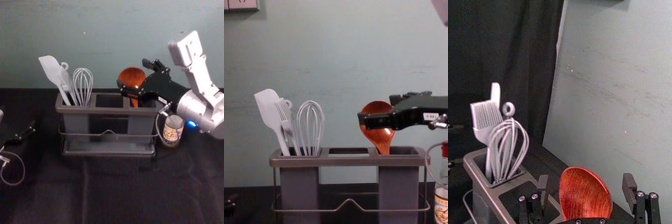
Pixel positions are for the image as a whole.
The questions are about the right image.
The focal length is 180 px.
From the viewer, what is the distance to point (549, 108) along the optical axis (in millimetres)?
967

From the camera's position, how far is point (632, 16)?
0.610m

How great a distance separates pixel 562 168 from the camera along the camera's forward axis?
0.516 metres

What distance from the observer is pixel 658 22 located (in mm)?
559

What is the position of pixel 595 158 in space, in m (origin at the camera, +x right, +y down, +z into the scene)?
(0.164, 0.213, 0.833)

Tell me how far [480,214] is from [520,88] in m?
0.678

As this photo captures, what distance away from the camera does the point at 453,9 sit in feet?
2.063

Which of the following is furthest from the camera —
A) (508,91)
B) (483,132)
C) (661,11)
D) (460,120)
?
(508,91)

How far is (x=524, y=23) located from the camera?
2.535 feet

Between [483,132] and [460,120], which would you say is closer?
[483,132]

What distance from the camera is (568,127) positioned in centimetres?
91.0

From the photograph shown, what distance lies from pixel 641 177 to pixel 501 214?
0.645m

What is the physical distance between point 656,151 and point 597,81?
35.0 cm

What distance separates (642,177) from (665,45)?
1.612 ft

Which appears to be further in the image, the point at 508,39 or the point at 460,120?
the point at 508,39

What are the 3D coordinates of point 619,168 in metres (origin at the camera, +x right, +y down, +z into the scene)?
(0.250, 0.239, 0.761)

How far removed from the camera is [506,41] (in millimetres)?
774
